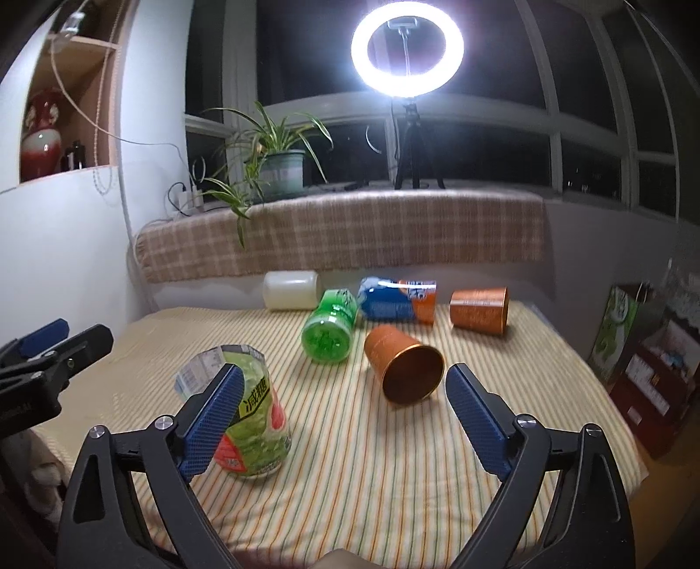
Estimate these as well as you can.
closest to cam between the orange cup at (x=405, y=368) and the spot at pixel (x=539, y=247)? Answer: orange cup at (x=405, y=368)
Estimate depth: the spot at pixel (x=173, y=135). Report lengths in metres. Number only. Answer: 0.626
What's the camera's distance to the spot at pixel (x=260, y=430) (metres)? Number only. Answer: 0.179
